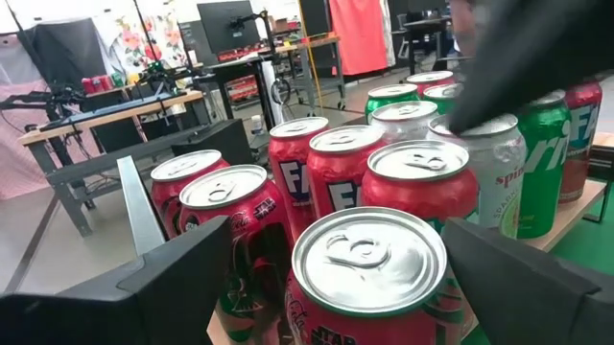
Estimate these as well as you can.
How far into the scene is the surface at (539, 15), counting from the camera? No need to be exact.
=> 10 cm
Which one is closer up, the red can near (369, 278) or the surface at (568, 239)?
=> The red can near (369, 278)
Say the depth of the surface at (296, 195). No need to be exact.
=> 27 cm
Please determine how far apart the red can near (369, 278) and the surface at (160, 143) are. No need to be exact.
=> 262 cm
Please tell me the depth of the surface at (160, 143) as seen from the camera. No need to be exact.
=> 242 cm
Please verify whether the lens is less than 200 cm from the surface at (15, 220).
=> No
